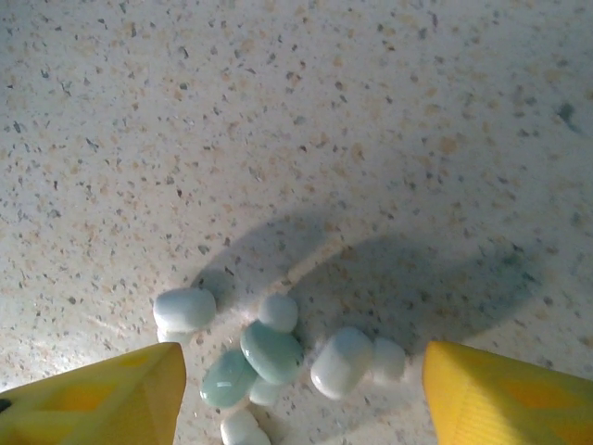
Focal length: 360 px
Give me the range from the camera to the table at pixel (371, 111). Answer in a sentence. The table at pixel (371, 111) appears at a camera distance of 10.1 centimeters.
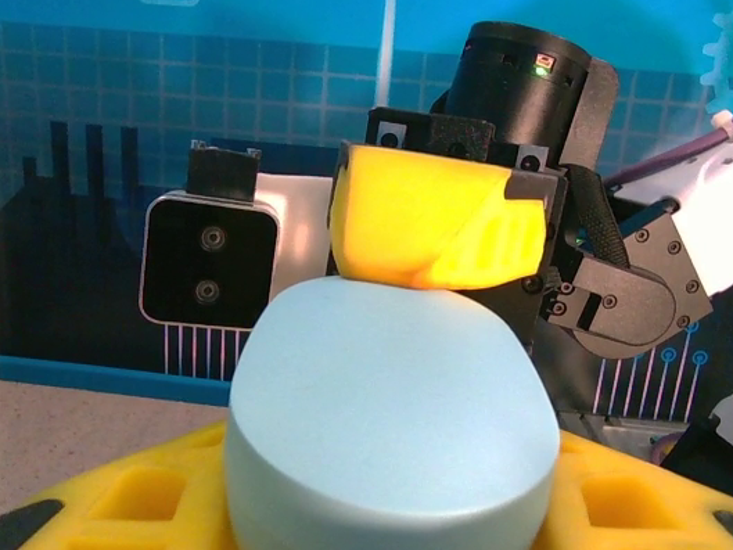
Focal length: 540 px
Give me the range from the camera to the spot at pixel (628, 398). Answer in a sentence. The spot at pixel (628, 398) appears at a camera distance of 64.9 centimeters.
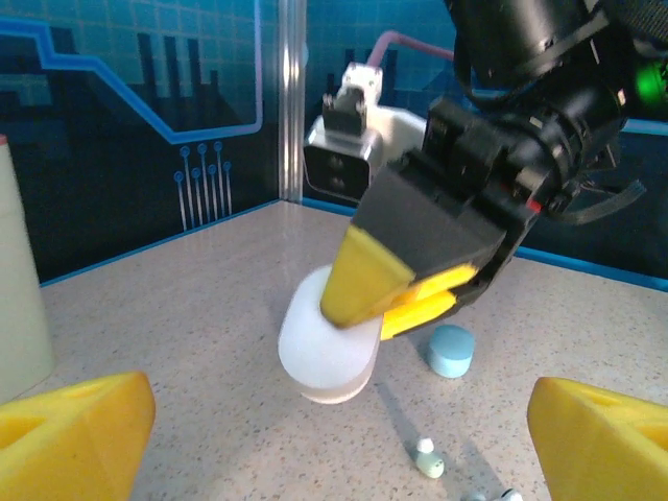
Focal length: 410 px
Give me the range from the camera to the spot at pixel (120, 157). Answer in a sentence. The spot at pixel (120, 157) appears at a camera distance of 57.9 centimeters.
